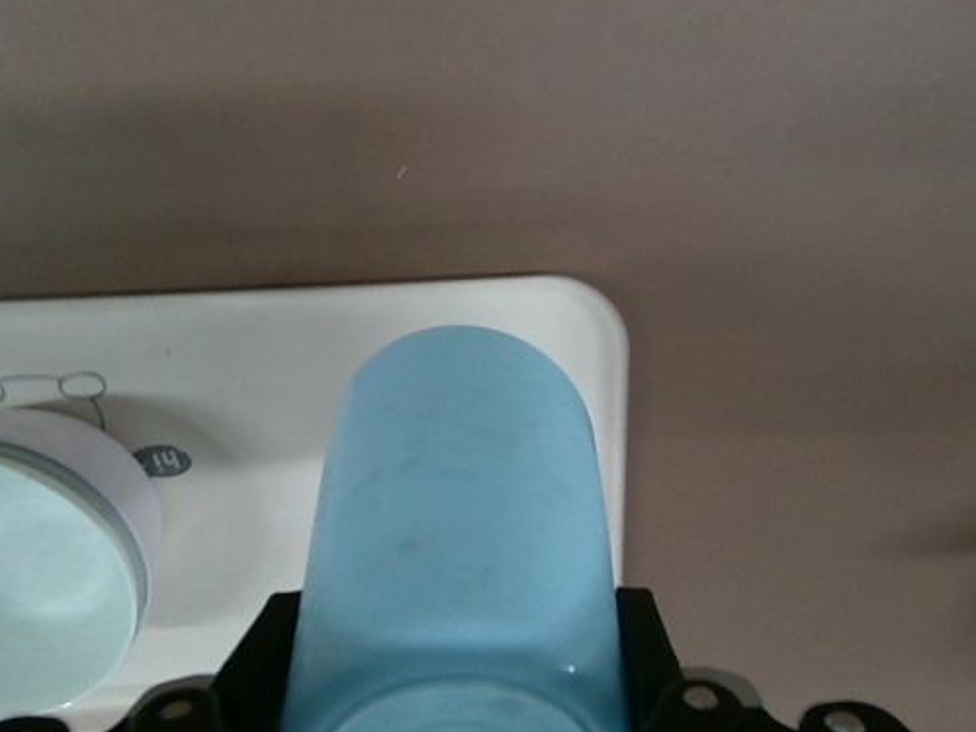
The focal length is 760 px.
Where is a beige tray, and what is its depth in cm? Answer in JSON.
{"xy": [370, 329], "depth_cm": 31.2}
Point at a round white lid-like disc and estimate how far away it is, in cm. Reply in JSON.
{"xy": [2, 580], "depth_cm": 32.4}
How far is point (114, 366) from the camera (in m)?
0.310
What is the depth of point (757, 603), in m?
0.378
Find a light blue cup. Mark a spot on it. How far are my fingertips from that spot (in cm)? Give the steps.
Where the fingertips would meet: pixel (463, 622), depth: about 16.4 cm
Light blue cup: pixel (450, 543), depth: about 13.4 cm
Forward = object depth - fingertip depth = 13.4 - 16.4 = -3.0 cm
Right of the fingertips: about 0.0 cm
Down from the fingertips: about -2.6 cm
Total distance = sqrt(forward^2 + right^2 + down^2) = sqrt((-3.0)^2 + 0.0^2 + (-2.6)^2) = 4.0 cm
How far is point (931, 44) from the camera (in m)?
0.288
